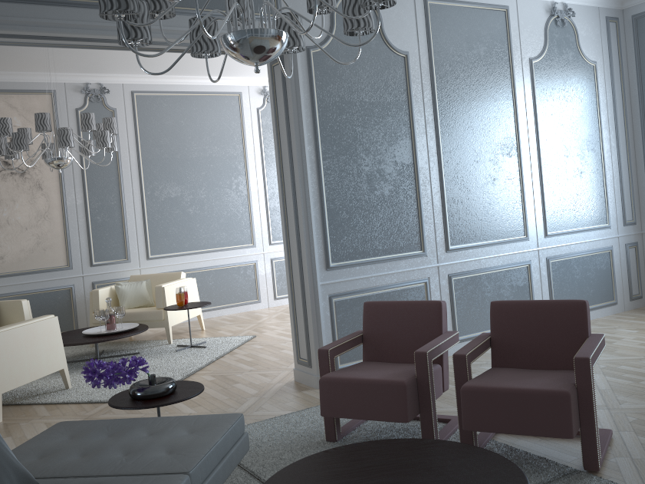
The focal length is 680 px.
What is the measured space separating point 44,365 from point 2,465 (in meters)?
2.90

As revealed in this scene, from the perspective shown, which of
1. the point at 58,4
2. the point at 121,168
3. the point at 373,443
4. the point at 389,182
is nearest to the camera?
the point at 373,443

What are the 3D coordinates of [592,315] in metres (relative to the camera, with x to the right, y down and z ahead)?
(2.27, 0.62, 5.67)

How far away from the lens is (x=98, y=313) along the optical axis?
19.5 feet

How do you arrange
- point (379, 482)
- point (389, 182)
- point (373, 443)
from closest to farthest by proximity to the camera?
point (379, 482), point (373, 443), point (389, 182)

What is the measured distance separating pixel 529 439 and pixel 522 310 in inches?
23.2

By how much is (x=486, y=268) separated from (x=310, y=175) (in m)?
1.63

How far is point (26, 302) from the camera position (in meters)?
6.29

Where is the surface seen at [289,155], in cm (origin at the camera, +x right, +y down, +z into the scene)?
(-21, -56, 436)

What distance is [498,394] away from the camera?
2750 millimetres

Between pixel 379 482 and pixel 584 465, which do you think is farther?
pixel 584 465

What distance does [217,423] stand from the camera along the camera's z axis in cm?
263

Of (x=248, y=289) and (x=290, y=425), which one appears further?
(x=248, y=289)

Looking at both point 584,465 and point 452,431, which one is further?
point 452,431

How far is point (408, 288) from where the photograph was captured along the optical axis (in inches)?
186

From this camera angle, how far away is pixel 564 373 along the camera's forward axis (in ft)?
9.63

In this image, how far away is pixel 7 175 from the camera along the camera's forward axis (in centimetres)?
679

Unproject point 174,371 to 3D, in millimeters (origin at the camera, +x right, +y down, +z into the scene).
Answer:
(-1115, 975, 5224)

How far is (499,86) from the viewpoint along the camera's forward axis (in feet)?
16.9

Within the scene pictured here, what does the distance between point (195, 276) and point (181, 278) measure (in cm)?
81

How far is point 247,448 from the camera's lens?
272cm

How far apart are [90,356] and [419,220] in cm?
328

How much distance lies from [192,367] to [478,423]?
3.02 metres
